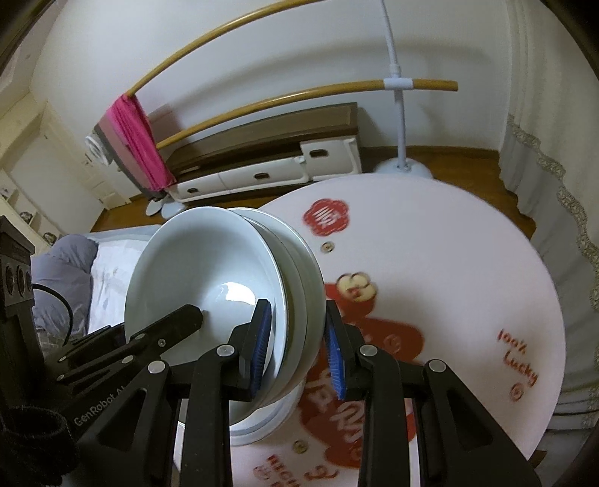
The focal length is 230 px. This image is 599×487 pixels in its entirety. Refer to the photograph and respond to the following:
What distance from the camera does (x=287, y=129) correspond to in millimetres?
1100

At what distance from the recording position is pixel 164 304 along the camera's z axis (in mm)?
155

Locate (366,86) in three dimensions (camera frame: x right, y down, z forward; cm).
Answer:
(27.4, -63.6, 75.6)

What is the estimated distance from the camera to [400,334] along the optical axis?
0.212 metres

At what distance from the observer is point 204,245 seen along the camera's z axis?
0.152 meters

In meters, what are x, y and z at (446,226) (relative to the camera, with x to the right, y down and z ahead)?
(0.191, -0.023, 0.258)

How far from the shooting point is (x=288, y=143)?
3.615 feet

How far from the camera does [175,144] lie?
4.861 feet

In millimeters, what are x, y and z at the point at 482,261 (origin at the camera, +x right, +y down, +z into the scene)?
(222, 20, 216)

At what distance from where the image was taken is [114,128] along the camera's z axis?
41.17 inches

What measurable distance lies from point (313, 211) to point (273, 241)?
232 millimetres

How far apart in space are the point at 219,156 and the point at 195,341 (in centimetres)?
129.7

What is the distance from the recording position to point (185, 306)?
0.505 feet

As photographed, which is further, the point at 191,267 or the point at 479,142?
the point at 479,142

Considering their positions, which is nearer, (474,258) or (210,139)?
(474,258)

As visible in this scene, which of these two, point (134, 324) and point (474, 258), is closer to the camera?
point (134, 324)

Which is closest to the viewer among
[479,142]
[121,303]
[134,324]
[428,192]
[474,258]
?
[134,324]

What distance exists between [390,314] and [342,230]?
12.9 cm

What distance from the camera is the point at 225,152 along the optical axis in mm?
1188

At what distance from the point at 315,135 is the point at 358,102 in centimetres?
38.9

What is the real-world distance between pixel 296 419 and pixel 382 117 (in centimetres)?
140.9

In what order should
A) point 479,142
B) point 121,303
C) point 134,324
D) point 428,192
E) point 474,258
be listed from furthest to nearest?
point 479,142
point 121,303
point 428,192
point 474,258
point 134,324

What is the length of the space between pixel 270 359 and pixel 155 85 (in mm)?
1789
